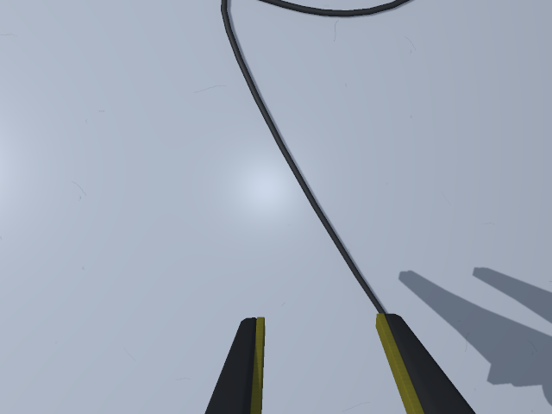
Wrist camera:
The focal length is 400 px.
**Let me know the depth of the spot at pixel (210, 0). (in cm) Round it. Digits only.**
21

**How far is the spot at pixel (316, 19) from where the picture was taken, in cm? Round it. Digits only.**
22

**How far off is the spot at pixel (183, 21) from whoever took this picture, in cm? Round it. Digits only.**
21

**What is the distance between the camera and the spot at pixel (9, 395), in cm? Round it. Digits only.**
20

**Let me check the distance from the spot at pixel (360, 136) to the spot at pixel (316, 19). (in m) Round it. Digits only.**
0.07

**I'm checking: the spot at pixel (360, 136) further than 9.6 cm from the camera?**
yes

